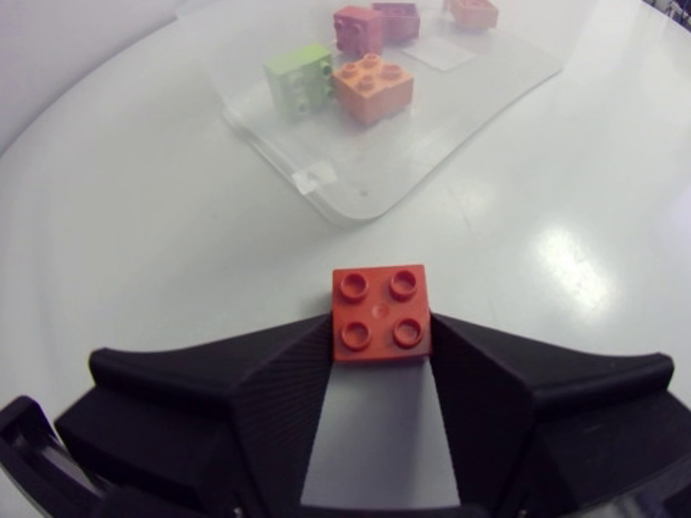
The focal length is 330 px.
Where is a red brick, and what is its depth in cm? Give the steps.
Position in the image: (383, 308)
Endpoints: (331, 317), (430, 311)
Size in pixels = sqrt((430 - 331)^2 + (317 - 311)^2) = 99 px
True size ≈ 3.1 cm
Distance = focal length * true size / size in pixels = 330 * 3.1 / 99 = 10.3 cm
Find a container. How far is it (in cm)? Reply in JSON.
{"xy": [409, 144], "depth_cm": 16.2}
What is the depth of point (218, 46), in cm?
22.1
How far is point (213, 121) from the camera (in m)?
0.179
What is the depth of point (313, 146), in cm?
16.3
